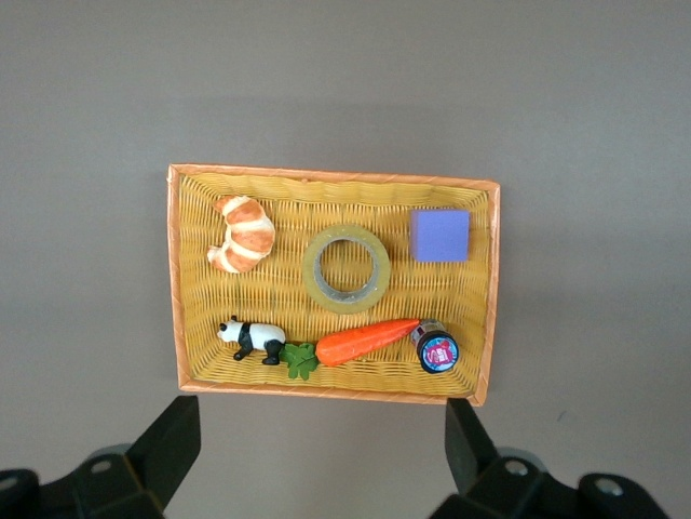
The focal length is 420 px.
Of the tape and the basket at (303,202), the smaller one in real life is the tape.
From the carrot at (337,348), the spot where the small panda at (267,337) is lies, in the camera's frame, 3.7in to the left, 0.6in up and 0.0in forward.
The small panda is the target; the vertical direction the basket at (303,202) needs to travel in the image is down.
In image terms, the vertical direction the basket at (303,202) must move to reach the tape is down.
